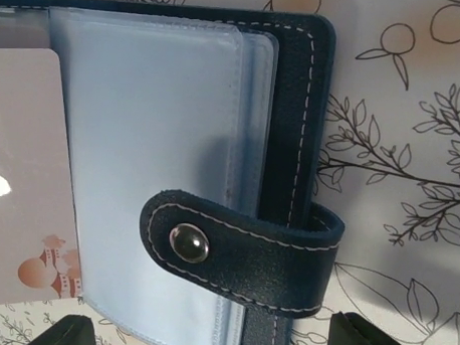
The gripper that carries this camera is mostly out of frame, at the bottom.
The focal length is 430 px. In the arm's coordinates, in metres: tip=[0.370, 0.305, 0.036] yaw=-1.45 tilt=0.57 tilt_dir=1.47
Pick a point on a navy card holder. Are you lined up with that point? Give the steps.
Navy card holder: at (245, 245)
Going straight down, the gripper lands at: (270, 281)
Gap right in the image ≈ 0.005 m (measured in the arm's xy plane; from this camera angle, the point appears left of the landing spot)
Gap up in the image ≈ 0.022 m
Image right, in the arm's axes = (cos(yaw), sin(yaw)) = (cos(-1.45), sin(-1.45)) = (0.121, -0.993)
Image up, in the arm's axes = (-sin(yaw), cos(yaw)) = (0.993, 0.121)
Move = gap right * image right + gap up * image up = 0.005 * (0.121, -0.993) + 0.022 * (0.993, 0.121) = (0.022, -0.002) m
New position = tip + move = (0.370, 0.305) + (0.022, -0.002) = (0.392, 0.303) m
Length of the move = sqrt(0.022^2 + (-0.002)^2) = 0.022 m
Lined up (within 0.02 m)? 0.022 >= 0.02, so no
